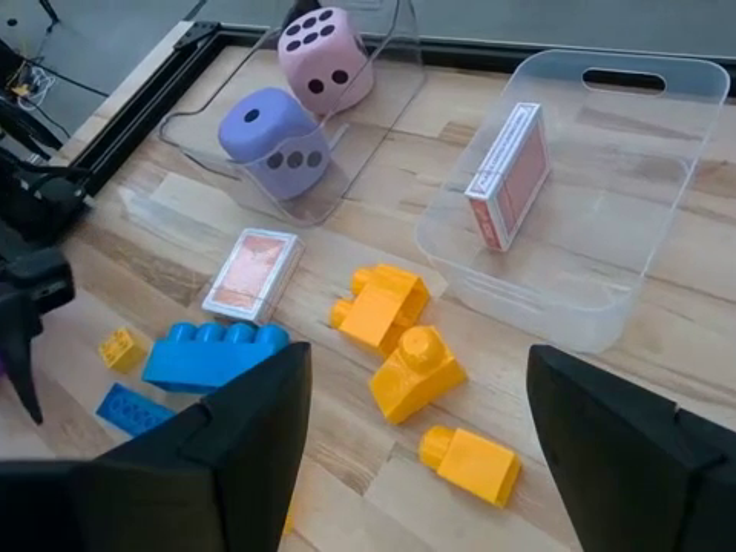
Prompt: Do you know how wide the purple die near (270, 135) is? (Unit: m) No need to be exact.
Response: 0.10

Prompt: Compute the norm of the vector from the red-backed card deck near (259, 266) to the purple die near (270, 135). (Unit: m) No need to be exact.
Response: 0.12

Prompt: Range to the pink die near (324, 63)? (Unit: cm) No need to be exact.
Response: 51

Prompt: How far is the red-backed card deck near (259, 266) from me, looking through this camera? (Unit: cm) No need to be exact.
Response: 46

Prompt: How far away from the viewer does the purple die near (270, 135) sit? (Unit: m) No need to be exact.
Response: 0.45

